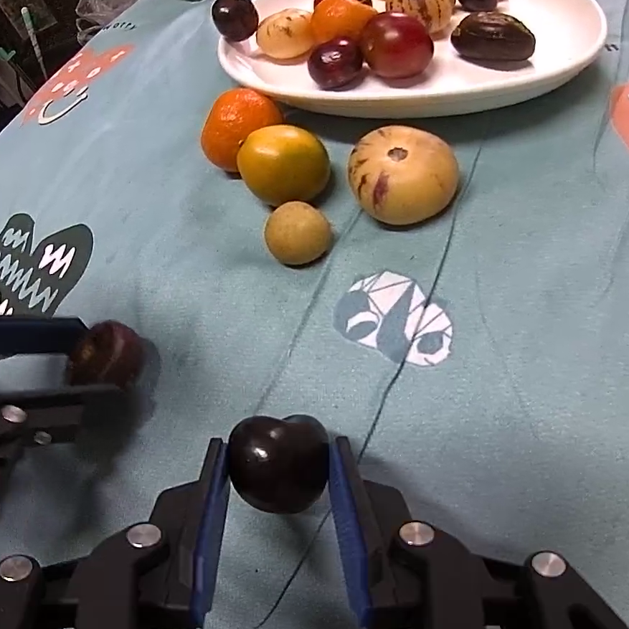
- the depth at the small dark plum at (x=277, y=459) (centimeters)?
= 11.4
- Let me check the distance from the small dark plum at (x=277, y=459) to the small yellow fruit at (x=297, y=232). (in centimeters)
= 9.2
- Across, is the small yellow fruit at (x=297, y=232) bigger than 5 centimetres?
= Nope
